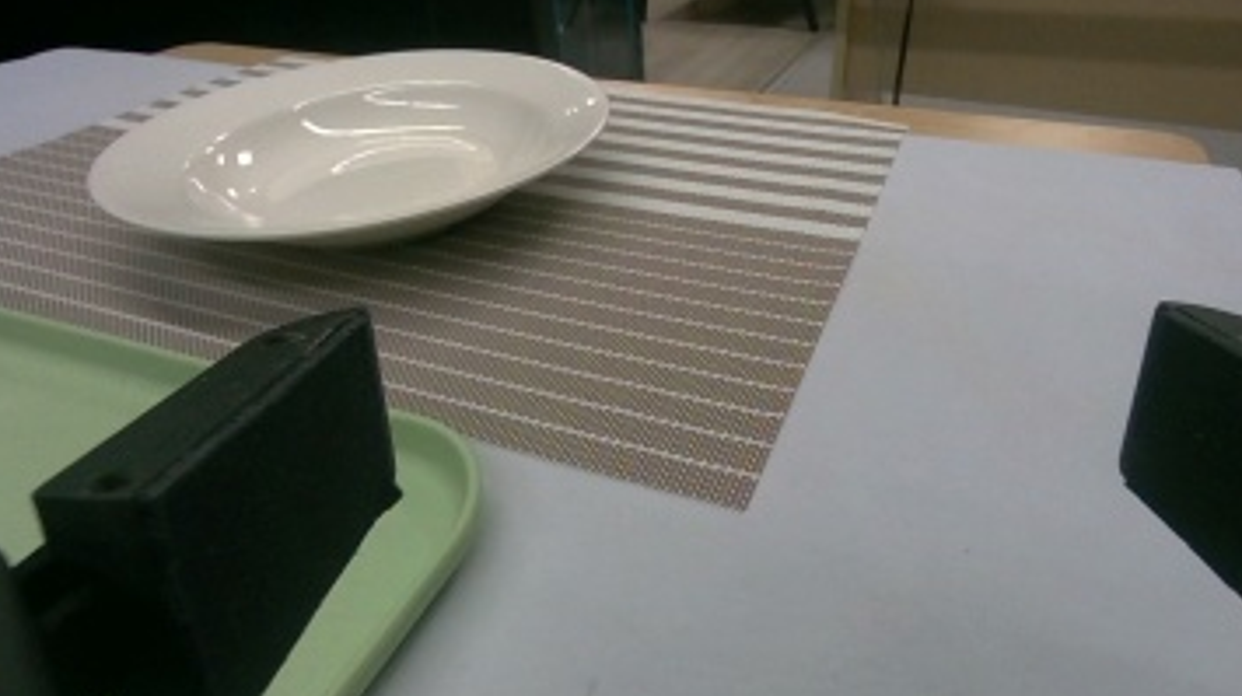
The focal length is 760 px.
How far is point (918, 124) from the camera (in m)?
0.472
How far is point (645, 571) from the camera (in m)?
0.186
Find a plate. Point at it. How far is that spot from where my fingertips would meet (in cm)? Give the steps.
Where the fingertips would meet: at (762, 393), depth ≈ 11.2 cm
Plate: at (348, 141), depth ≈ 38.7 cm
Ahead = object depth - fingertip depth = 38.7 - 11.2 = 27.5 cm
Right of the fingertips ≈ -19.0 cm
Down from the fingertips ≈ -11.3 cm
Distance = √(ahead² + right² + down²) = √(27.5² + (-19.0)² + (-11.3)²) = 35.3 cm
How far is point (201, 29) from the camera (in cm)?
102.4
